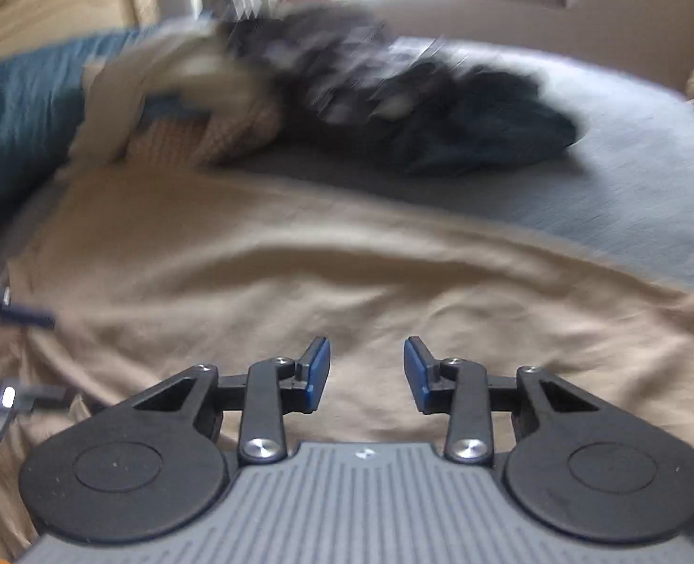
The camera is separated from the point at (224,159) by 0.395 m.
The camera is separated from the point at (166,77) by 0.357 m.
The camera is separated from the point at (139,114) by 0.379 m.
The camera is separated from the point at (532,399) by 0.072 m.
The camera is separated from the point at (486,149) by 0.326 m.
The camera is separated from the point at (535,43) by 1.179 m.
